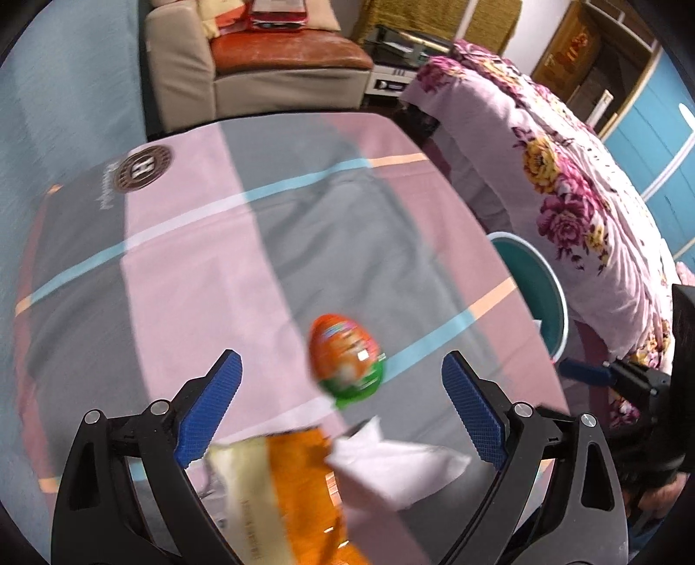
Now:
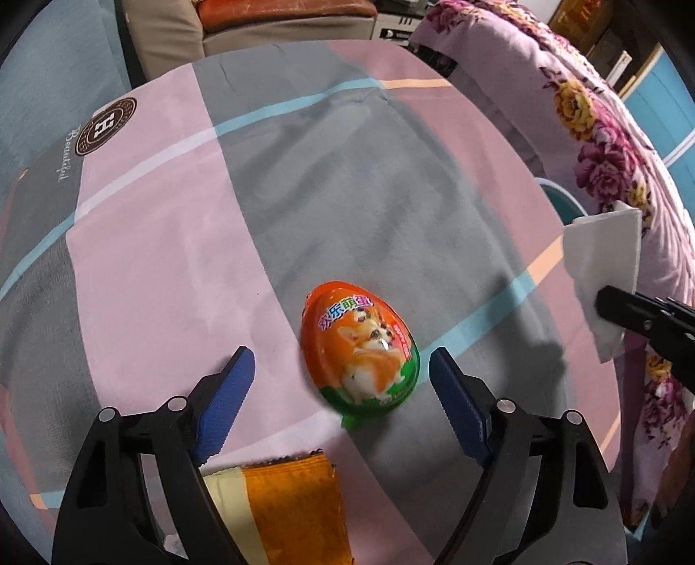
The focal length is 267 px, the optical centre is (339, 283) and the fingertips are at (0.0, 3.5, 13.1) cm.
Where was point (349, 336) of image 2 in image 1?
[337, 347]
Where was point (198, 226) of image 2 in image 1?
[236, 271]
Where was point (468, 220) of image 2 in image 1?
[424, 274]
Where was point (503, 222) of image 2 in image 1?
[452, 275]
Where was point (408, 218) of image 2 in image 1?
[381, 273]
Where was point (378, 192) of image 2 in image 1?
[362, 254]
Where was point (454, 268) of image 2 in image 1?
[411, 307]
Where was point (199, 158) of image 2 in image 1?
[232, 218]
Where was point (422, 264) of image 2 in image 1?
[389, 305]
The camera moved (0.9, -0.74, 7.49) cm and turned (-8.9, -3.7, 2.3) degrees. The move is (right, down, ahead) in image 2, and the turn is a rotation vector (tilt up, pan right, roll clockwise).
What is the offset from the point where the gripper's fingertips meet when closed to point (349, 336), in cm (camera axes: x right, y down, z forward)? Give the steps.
Same point in image 1: (337, 347)
Lens distortion: small
With the camera's turn undone = (337, 347) rotated by (8.9, 3.7, -2.3) degrees = (356, 304)
Disparity in y = 304 - 336 = -32 px
Pixels from centre = 304 - 283 = 21 px
Depth = (focal length · move down - pixels from centre · move ahead) / disparity = (267 · (-0.74) - 21 · 7.49) / (-32) = (-197.58 - 157.29) / (-32) = -354.87 / (-32) = 11.1 cm
Right of the camera = (x - centre x) · depth / focal length = (349 - 339) · 11.1 / 267 = 0.4 cm
Down from the camera = (y - centre y) · depth / focal length = (336 - 283) · 11.1 / 267 = 2.2 cm
From the fingertips = (right, down, depth) - fingertips = (0.4, 2.2, 11.1) - (0.0, 3.5, 13.1) = (0.4, -1.3, -2.0) cm
Between the fingers? maybe
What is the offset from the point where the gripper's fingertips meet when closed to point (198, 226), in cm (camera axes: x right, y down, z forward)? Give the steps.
Same point in image 1: (236, 271)
Lens distortion: too large to triangulate
Estimated depth ≈ 13.6 cm
Right of the camera ≈ -8.1 cm
Down from the camera ≈ -3.2 cm
From the fingertips = (right, down, depth) - fingertips = (-8.1, -3.2, 13.6) - (0.0, 3.5, 13.1) = (-8.1, -6.7, 0.5) cm
Between the fingers? no
